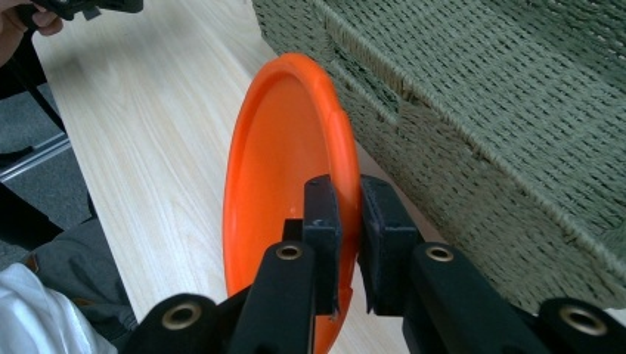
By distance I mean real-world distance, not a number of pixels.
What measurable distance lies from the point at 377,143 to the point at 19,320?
0.391m

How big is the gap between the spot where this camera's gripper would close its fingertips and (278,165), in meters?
0.105

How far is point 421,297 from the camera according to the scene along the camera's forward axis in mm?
65

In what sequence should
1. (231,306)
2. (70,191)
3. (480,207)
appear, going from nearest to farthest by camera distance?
(231,306) → (480,207) → (70,191)

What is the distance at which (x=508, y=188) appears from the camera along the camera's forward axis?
0.168 meters

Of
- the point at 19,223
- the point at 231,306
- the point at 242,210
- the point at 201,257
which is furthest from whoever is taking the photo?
the point at 19,223

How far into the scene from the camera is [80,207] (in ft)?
3.747

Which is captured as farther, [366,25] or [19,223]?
[19,223]

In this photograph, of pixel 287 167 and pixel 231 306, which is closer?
pixel 231 306

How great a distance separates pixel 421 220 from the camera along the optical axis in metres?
0.276

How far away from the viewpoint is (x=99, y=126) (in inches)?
14.27

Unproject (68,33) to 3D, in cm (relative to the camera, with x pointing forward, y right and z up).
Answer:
(43.6, -33.3, 19.9)

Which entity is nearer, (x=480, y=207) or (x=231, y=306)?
(x=231, y=306)

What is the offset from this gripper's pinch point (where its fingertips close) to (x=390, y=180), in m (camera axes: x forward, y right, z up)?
(0.182, 0.063, 0.006)

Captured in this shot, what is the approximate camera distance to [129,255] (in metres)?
0.295

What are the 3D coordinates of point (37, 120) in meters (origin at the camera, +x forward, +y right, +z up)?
(1.303, -1.124, 0.238)

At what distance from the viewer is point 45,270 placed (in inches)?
15.27

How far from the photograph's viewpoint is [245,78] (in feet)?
1.197

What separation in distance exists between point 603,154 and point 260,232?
30.2cm

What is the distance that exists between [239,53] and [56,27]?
20.8 centimetres

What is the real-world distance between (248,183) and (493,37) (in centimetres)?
30.8

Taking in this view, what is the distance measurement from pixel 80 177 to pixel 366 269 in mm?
1412

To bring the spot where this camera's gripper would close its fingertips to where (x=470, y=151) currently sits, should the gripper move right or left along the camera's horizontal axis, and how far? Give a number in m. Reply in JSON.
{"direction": "right", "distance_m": 0.079}

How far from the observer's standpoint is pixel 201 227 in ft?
0.977

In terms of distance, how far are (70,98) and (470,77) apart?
1.509 ft

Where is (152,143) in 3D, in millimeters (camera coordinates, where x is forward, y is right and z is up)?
(343, -171, 37)

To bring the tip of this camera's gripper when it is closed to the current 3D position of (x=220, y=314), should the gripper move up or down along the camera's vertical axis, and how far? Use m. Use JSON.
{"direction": "down", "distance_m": 0.017}
